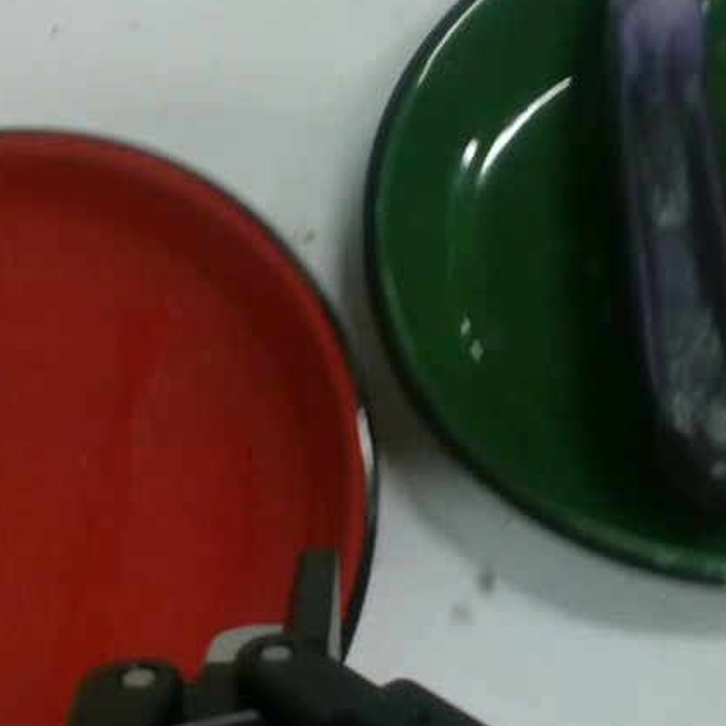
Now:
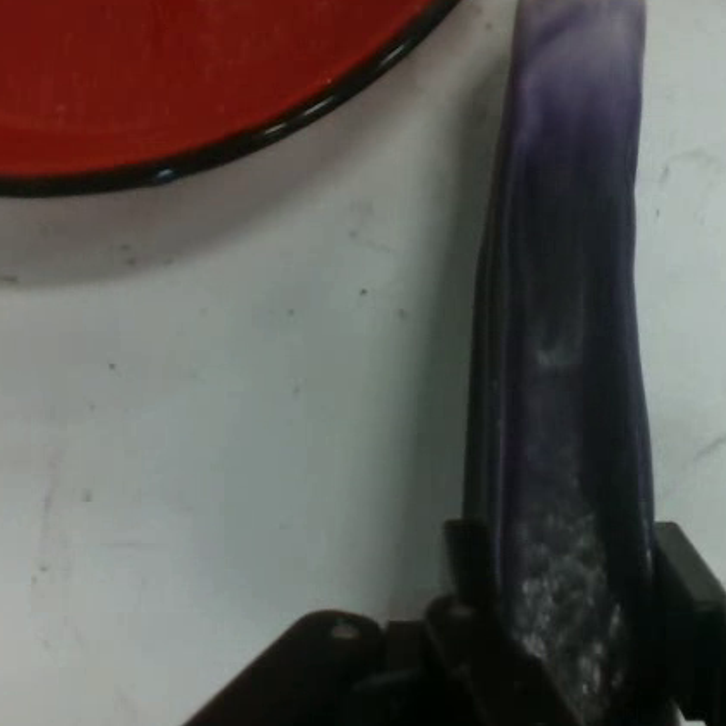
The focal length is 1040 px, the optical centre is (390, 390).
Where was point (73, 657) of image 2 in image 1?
out of view
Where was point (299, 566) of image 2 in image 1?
out of view
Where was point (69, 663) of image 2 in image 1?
out of view
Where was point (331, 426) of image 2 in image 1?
out of view
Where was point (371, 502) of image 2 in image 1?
out of view
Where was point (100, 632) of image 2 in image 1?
out of view
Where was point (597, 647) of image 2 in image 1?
out of view
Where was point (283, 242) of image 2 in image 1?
out of view
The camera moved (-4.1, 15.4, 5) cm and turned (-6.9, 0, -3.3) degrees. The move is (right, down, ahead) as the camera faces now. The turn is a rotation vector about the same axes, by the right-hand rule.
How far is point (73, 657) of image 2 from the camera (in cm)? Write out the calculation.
Same point in image 1: out of view, so can't triangulate
Depth by eye ≈ 24.6 cm
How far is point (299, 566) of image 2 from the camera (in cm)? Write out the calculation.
Same point in image 1: out of view, so can't triangulate
Depth by eye ≈ 24.6 cm
